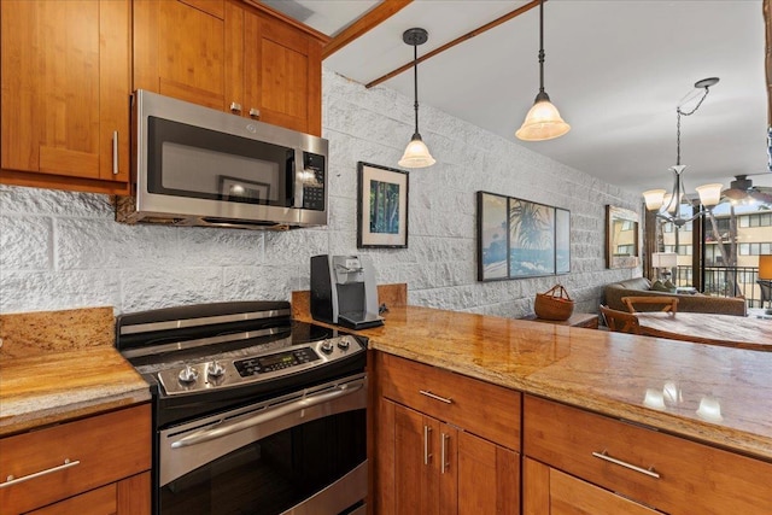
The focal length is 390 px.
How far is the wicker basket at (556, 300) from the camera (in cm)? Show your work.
Endpoints: (533, 303), (574, 303)
Actual span: about 33.6 cm
Span in pixels = 574 - 533 = 41 px
Depth = focal length * actual span / span in pixels = 390 * 33.6 / 41 = 319.6 cm
